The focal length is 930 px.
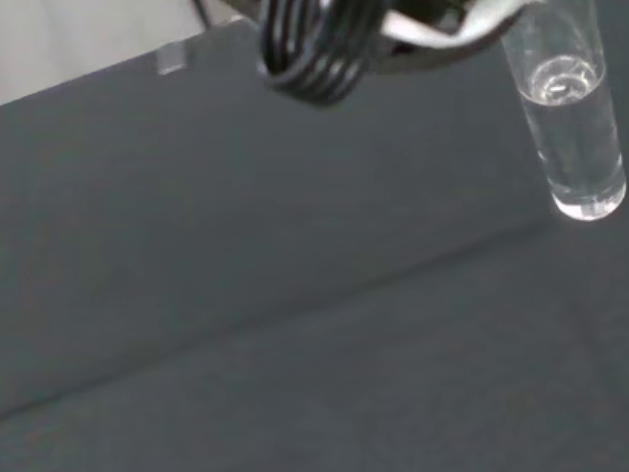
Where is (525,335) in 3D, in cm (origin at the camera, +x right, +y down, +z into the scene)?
(10.5, 5.0, 45.9)

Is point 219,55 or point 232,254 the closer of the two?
point 232,254

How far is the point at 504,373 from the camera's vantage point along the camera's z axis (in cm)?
44.6

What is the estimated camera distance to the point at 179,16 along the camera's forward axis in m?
1.403

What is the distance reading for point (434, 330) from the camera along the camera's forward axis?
47.7cm

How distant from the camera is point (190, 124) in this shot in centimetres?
67.4

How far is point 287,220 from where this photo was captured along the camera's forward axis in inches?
22.47

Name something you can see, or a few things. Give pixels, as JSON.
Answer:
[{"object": "tube", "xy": [567, 112]}]

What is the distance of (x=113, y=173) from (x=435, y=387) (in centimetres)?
30.8

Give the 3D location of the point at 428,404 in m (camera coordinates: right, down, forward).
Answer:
(0.055, 0.081, 0.446)

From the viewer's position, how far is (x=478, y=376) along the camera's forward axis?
44.9cm

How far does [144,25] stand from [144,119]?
0.739 m

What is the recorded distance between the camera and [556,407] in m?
0.425

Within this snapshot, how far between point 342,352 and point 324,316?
28mm

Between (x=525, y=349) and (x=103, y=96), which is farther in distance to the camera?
(x=103, y=96)

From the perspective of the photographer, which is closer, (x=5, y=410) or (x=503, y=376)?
(x=503, y=376)

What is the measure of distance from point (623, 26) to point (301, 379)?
0.327 metres

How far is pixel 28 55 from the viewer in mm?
1331
